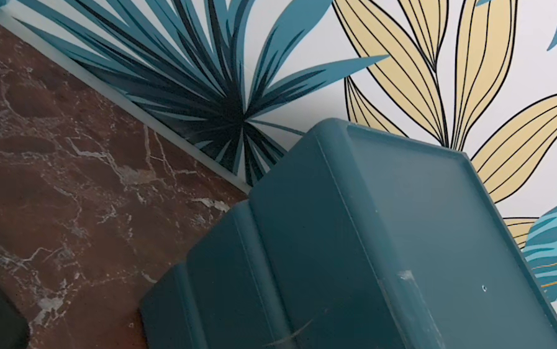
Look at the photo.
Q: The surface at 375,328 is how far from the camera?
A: 177 millimetres
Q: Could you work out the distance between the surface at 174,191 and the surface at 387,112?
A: 233 millimetres
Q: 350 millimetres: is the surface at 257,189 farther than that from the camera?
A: No
